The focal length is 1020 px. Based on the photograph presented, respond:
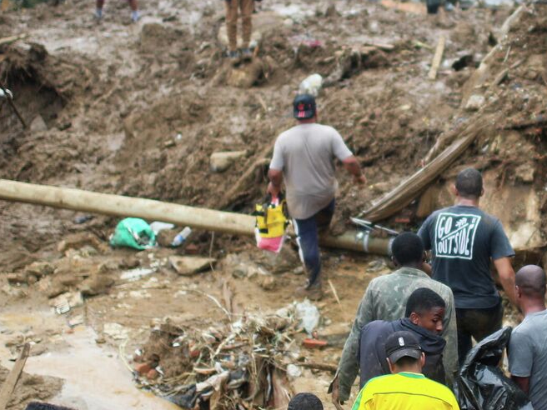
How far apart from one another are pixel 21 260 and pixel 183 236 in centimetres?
153

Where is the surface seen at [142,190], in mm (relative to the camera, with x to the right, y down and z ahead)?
(-1353, -155, 11017)

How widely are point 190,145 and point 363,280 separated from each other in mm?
3124

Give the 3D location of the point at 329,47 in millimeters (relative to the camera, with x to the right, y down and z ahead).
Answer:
(686, -1902, 12259)

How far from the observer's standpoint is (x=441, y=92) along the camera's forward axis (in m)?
10.5

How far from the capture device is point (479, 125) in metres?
8.83

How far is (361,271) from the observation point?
9.05 m

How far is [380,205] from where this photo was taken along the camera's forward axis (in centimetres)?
904

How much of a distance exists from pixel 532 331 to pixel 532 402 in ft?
1.23

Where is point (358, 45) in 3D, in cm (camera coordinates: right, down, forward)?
(102, -191, 1211)

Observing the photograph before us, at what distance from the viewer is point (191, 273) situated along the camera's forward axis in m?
9.45

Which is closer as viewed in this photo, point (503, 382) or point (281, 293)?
point (503, 382)

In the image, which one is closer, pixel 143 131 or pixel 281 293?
pixel 281 293

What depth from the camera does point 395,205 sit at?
9.02m

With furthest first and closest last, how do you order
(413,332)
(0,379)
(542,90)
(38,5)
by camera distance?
(38,5) > (542,90) > (0,379) > (413,332)

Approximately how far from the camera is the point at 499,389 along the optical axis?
501cm

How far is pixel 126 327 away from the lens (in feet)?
27.8

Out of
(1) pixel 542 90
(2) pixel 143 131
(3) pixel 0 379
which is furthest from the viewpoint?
(2) pixel 143 131

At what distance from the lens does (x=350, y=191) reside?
9.49 meters

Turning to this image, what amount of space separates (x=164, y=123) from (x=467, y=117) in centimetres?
391

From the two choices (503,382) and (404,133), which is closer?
(503,382)

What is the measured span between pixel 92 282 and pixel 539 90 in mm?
4274

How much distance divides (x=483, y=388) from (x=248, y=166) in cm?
546
